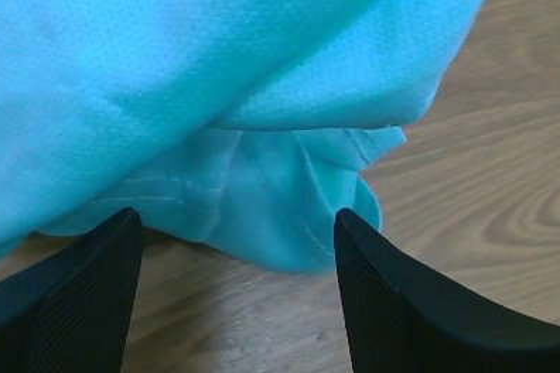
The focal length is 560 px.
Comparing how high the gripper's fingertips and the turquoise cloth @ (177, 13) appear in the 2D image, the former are lower.
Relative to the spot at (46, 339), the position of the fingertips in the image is higher.
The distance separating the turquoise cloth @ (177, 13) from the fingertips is 0.068 metres.
